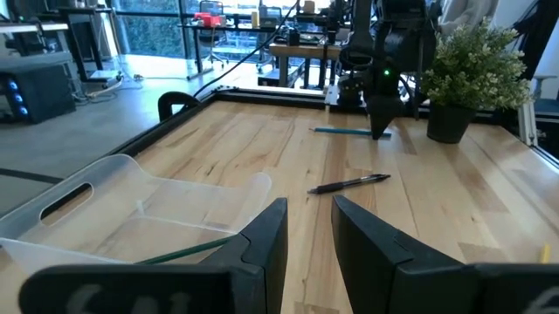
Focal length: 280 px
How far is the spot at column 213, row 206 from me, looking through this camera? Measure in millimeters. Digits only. 375
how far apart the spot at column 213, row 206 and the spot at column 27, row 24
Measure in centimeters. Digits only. 380.6
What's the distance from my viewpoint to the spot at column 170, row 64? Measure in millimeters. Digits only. 4624
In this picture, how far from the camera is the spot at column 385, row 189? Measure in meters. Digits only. 0.420
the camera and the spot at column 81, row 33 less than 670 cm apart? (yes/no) Yes.
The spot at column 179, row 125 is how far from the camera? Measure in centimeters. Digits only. 62.3
